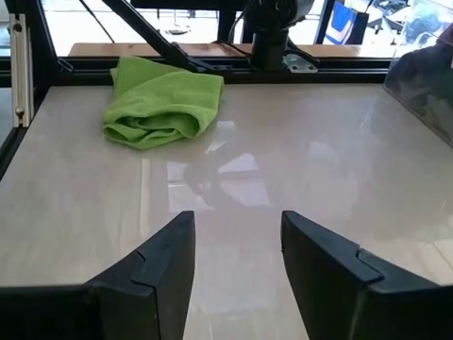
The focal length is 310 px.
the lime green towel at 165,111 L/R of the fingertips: left
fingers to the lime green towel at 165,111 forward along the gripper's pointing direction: 28.5 cm
